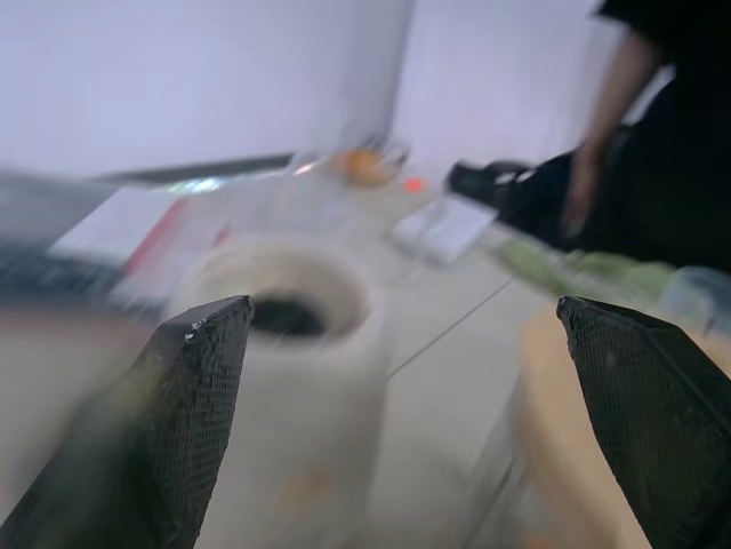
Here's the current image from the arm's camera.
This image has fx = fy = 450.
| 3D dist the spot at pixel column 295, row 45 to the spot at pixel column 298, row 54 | 18mm |
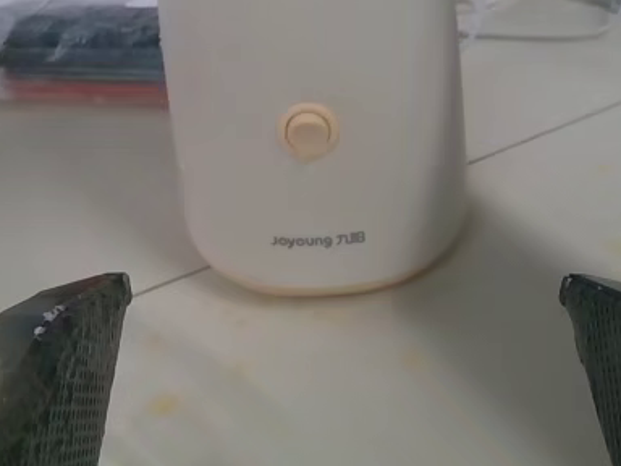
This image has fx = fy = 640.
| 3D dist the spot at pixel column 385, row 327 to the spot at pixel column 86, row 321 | 191mm |
